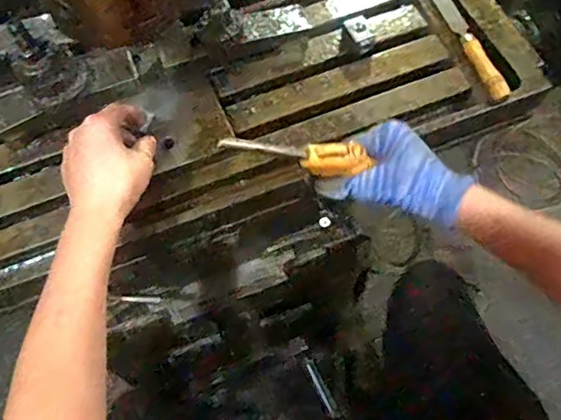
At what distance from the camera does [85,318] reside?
344mm

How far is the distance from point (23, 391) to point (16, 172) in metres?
0.268

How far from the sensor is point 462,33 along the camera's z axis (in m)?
0.584

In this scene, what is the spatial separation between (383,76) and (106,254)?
13.96 inches

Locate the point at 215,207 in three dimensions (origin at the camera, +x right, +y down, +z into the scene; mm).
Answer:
(-66, -3, 536)

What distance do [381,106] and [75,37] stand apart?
313mm

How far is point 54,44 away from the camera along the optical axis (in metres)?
0.483

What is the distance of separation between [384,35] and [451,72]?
0.285ft

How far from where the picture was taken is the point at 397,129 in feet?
1.487

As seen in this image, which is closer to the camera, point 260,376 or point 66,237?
point 66,237

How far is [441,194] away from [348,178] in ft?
0.257

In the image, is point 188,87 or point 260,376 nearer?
point 188,87

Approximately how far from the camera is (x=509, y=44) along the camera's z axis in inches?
23.09

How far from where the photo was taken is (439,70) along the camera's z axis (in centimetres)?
58.4

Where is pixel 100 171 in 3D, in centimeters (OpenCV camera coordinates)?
(-14.2, -3.0, 40.6)

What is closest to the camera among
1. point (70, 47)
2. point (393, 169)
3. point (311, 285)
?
point (393, 169)

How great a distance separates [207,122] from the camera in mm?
530

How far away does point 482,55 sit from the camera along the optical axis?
55.8 centimetres

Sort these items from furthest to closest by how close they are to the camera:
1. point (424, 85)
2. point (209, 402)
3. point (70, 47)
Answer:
point (209, 402) → point (424, 85) → point (70, 47)

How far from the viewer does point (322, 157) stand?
40.8cm

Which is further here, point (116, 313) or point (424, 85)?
point (116, 313)

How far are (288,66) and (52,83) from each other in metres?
0.250

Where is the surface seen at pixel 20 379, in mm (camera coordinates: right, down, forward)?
(-154, 101, 305)
